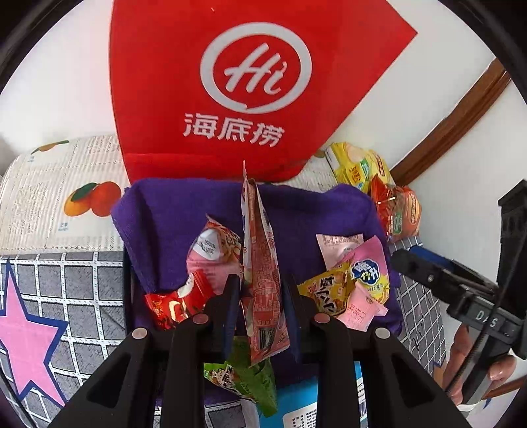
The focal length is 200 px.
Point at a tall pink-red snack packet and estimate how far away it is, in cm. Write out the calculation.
Position in the image: (260, 270)
Endpoints: (242, 264), (277, 259)
Span in the image = √((277 - 242)² + (264 - 259)²) = 35 px
Actual span ≈ 2.1 cm
Distance = focal length · actual span / span in the image = 200 · 2.1 / 35 = 12.0 cm
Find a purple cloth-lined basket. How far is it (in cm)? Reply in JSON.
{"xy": [184, 210], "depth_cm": 19.6}
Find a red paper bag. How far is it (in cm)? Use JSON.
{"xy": [231, 92], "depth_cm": 13.2}
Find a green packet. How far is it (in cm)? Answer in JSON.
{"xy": [244, 379], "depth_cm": 10.1}
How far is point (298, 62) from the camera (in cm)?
11.1
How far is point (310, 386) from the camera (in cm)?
12.9
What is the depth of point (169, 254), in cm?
18.5
